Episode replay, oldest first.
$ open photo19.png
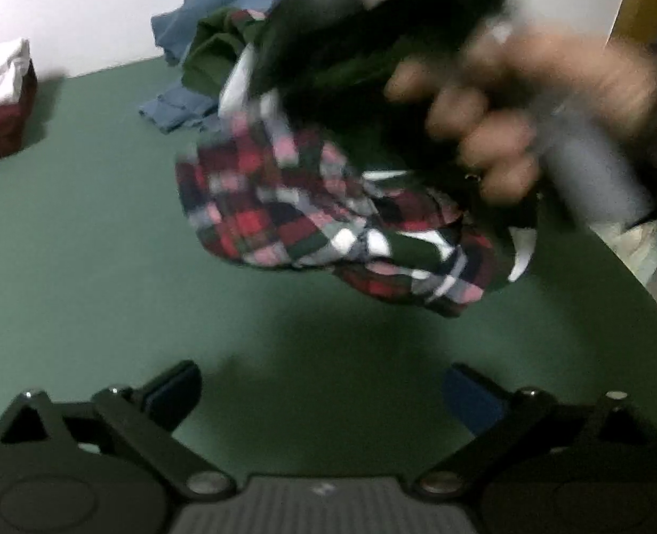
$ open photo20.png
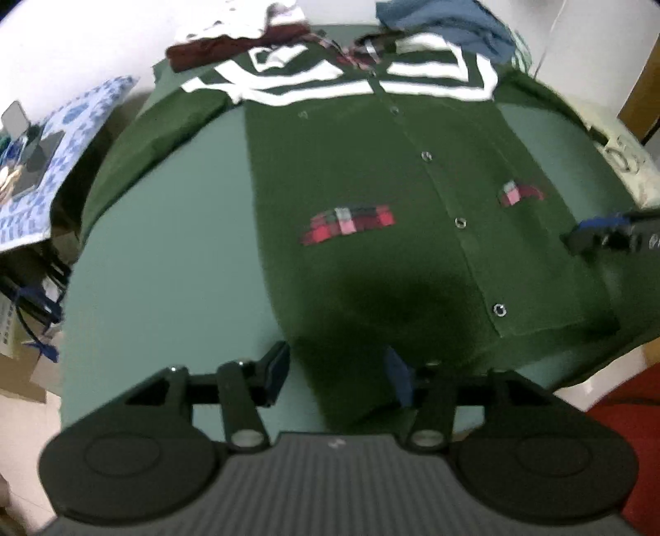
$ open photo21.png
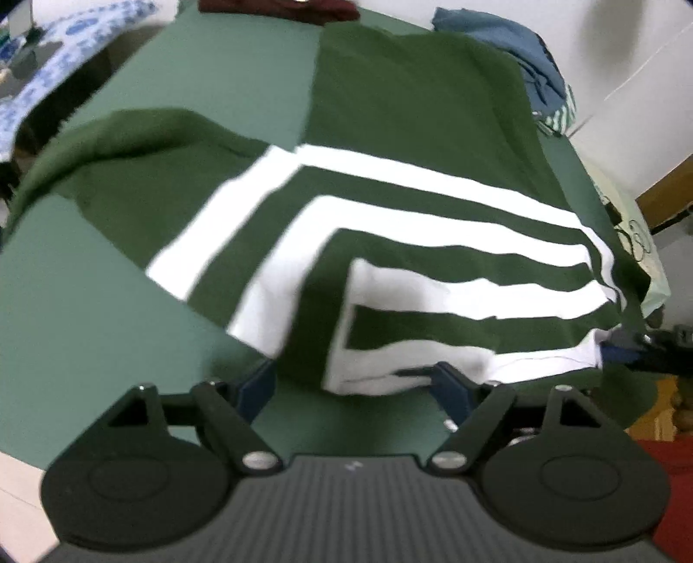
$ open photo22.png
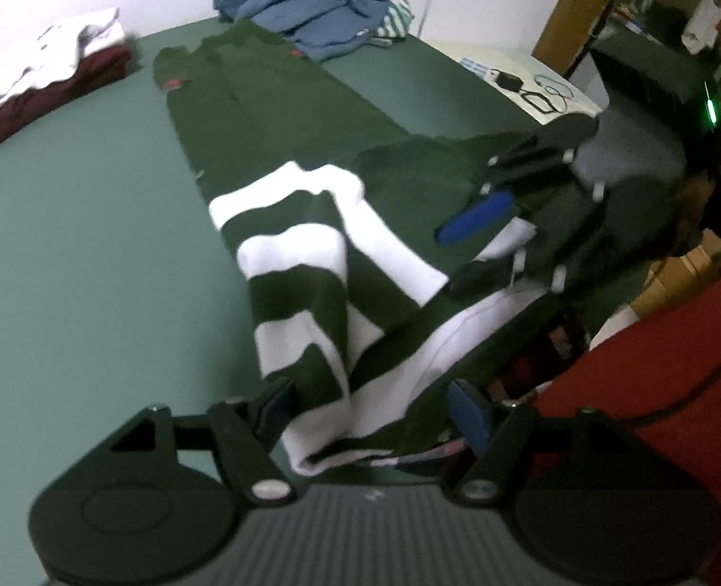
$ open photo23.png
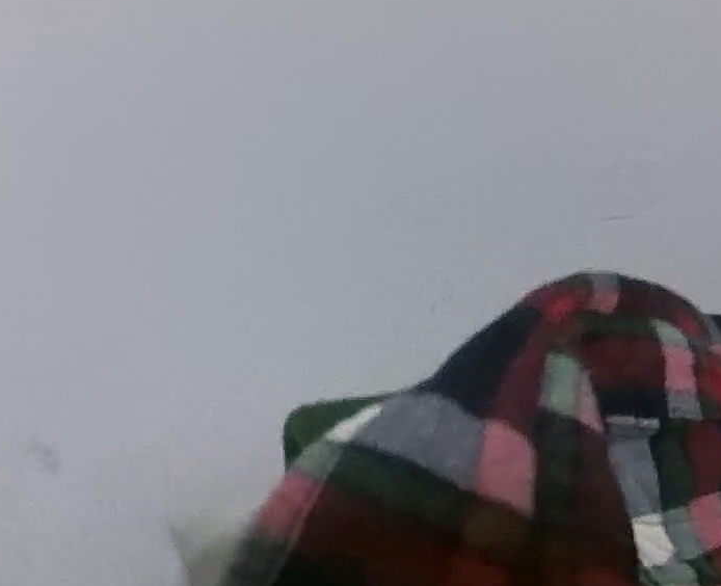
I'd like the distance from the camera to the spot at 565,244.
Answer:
26.4 centimeters
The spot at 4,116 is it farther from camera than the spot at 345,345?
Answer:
nope
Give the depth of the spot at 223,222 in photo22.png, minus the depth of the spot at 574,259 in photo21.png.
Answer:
-7.0 centimeters
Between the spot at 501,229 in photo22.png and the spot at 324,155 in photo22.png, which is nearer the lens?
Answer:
the spot at 501,229 in photo22.png
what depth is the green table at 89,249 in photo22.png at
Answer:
21.7 centimeters
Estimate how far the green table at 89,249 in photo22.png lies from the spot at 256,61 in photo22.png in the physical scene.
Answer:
29.9 centimeters
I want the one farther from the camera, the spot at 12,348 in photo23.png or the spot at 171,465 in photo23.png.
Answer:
the spot at 171,465 in photo23.png
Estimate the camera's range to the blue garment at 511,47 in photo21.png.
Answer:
41.2 centimeters
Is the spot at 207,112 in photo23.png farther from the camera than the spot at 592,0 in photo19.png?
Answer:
nope
